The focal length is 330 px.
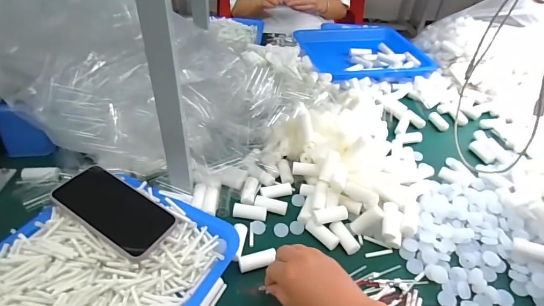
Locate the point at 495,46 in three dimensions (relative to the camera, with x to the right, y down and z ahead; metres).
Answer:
(0.552, -0.261, 0.813)

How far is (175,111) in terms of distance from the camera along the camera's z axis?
0.428 metres

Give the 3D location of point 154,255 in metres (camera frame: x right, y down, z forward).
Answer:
(-0.146, 0.128, 0.411)

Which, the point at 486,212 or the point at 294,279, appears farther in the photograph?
the point at 486,212

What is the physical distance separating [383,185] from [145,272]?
354 millimetres

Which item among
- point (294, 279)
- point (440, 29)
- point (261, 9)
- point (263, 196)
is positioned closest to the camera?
point (294, 279)

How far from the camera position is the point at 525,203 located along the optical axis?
0.504 meters

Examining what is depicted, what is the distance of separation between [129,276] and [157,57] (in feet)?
0.864

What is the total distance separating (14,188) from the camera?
0.501m

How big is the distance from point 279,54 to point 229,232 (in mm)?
486

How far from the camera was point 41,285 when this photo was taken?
1.170 ft

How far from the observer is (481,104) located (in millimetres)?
802

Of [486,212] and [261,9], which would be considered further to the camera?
[261,9]

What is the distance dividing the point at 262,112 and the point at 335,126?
14.0cm

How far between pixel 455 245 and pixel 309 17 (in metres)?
1.131

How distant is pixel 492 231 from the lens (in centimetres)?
48.7

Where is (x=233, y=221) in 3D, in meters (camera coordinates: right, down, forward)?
(-0.058, 0.104, 0.496)

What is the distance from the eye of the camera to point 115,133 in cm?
49.9

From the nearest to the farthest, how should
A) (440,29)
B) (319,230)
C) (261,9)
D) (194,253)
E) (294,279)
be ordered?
(294,279)
(194,253)
(319,230)
(440,29)
(261,9)

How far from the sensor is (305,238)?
0.488m

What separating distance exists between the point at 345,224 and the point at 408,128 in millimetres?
343

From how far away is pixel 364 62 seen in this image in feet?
2.805

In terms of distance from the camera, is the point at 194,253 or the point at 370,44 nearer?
the point at 194,253
